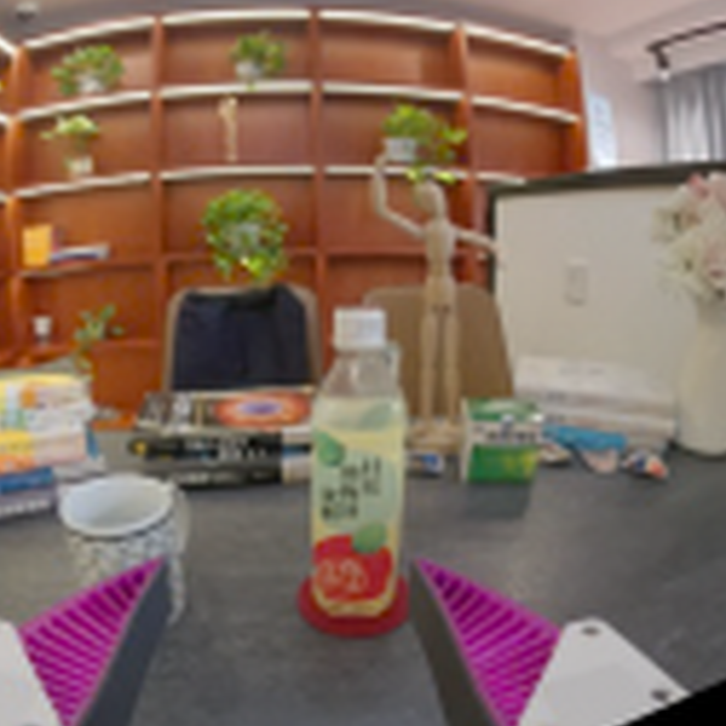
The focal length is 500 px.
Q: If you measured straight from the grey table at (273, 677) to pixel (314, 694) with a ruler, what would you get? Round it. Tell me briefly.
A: 3 centimetres or so.
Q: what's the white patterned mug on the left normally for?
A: drinking hot drinks
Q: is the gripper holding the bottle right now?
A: No, the bottle is standing between the open fingers without being gripped.
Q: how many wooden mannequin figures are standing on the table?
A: There is one wooden mannequin on the table.
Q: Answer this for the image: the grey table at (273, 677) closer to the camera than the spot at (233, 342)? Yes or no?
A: yes
